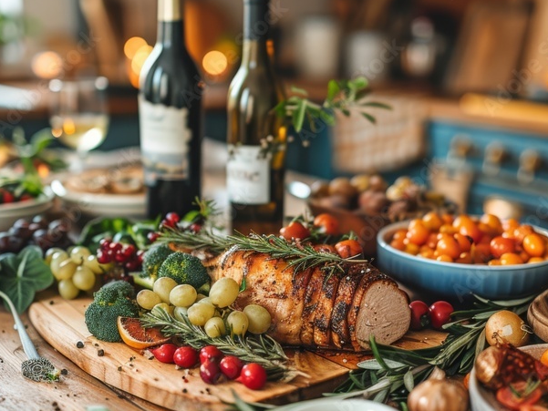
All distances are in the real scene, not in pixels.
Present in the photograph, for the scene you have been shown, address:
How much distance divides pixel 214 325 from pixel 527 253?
18.2 inches

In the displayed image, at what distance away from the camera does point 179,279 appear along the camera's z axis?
917mm

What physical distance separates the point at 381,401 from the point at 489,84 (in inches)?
107

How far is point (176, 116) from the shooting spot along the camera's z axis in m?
1.23

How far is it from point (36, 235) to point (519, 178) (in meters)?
1.87

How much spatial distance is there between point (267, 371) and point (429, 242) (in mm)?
357

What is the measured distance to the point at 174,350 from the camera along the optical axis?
833mm

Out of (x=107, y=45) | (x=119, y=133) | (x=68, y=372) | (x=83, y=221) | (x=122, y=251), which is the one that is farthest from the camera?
(x=107, y=45)

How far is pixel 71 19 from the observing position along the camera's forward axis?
3.56 meters

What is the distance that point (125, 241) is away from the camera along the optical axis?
3.65ft

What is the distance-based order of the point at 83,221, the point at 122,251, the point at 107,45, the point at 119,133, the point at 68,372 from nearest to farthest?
1. the point at 68,372
2. the point at 122,251
3. the point at 83,221
4. the point at 119,133
5. the point at 107,45

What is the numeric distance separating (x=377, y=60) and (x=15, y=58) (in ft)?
5.96

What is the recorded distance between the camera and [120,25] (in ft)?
11.7

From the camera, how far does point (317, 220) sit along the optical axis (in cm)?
113

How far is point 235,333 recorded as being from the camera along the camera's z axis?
828mm

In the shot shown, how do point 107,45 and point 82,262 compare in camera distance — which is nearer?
point 82,262

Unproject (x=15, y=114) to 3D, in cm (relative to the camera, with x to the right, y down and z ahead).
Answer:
(-94, -33, 265)

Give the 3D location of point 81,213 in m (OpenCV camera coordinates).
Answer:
(-0.37, 0.02, 1.41)

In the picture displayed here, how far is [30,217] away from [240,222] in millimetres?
409

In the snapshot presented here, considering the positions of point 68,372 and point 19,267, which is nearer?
point 68,372

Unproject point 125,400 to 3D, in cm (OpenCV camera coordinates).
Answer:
(-16, 21, 79)

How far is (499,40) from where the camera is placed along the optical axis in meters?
3.17
